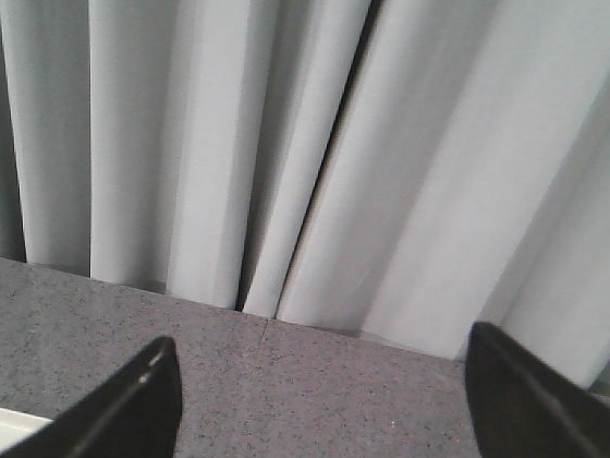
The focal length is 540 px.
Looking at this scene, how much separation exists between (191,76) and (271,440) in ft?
1.24

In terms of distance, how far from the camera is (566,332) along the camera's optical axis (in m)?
0.68

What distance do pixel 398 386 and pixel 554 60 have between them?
38.8 cm

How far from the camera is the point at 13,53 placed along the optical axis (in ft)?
1.80

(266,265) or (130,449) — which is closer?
(130,449)

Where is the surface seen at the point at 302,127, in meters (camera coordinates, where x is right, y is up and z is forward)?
(-0.003, 0.103, 0.543)

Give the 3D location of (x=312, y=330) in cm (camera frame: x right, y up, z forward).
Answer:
(0.9, -12.9, 68.1)

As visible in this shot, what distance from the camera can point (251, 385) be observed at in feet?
1.96

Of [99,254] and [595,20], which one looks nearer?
[595,20]

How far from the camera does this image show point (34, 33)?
1.802ft

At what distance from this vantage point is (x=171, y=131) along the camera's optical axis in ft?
1.98

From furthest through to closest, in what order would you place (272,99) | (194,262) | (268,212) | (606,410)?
(194,262)
(268,212)
(272,99)
(606,410)

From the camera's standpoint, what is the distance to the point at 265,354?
25.00 inches

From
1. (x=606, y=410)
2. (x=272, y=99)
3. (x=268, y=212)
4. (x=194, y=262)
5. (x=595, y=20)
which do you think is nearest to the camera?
(x=606, y=410)

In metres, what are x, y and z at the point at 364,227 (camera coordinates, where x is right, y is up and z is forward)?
(0.069, 0.002, 0.623)

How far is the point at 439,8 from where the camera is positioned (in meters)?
0.48

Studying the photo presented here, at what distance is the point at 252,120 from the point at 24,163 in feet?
0.91

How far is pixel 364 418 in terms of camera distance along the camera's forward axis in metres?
0.59

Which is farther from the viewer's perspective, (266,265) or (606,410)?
(266,265)

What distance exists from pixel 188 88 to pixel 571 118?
38.0 cm

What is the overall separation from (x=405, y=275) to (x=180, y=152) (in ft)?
1.02

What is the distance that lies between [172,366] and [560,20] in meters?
0.50

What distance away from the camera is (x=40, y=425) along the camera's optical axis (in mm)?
504
